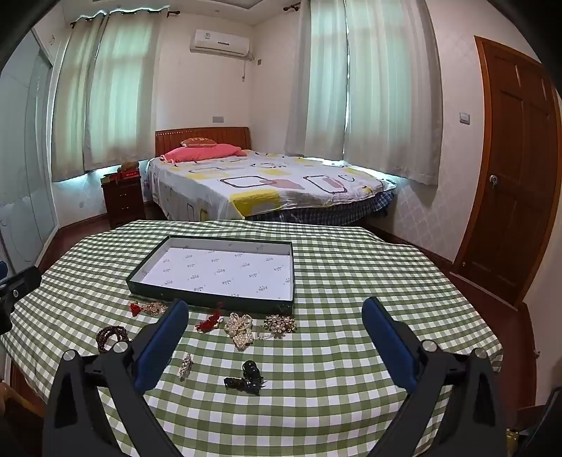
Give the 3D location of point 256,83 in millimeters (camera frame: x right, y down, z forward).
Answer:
(-254, -2277, 2485)

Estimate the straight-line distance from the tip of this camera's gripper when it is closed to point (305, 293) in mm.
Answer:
295

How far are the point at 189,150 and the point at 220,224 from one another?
183.0 centimetres

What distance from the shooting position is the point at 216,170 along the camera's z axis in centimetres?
132.8

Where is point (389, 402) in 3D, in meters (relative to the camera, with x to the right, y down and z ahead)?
(0.155, 0.214, 0.196)

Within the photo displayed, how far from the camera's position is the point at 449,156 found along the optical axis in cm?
111.9

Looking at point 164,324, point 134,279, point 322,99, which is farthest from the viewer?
point 322,99

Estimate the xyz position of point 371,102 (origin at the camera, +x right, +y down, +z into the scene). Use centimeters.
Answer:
(82.9, -117.7, 140.3)

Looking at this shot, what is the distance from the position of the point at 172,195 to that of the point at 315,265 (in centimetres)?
120.3

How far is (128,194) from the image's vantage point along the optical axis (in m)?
1.869

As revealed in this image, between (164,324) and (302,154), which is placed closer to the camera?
(164,324)

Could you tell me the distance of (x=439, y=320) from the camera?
32.1cm

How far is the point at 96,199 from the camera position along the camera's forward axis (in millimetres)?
1880

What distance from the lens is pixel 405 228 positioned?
1603 mm

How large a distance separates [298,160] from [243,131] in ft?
4.368

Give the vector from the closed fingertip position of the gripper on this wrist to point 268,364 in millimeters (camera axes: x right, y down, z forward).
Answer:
(-9, 135, 139)

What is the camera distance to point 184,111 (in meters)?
2.232

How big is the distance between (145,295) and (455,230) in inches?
75.05

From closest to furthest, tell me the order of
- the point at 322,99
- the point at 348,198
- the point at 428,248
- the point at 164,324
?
1. the point at 164,324
2. the point at 348,198
3. the point at 428,248
4. the point at 322,99

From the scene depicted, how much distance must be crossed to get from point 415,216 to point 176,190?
181.5 centimetres

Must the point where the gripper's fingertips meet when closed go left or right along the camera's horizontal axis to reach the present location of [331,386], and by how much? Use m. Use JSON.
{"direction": "right", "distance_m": 0.076}

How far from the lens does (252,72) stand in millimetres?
2475

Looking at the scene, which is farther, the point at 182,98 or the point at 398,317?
the point at 182,98

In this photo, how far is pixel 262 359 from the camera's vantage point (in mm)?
276

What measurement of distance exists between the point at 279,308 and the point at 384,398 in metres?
0.225

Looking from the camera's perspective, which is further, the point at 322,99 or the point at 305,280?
the point at 322,99

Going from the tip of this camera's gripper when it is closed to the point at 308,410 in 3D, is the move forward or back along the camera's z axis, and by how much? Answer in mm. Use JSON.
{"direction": "forward", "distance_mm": 70}
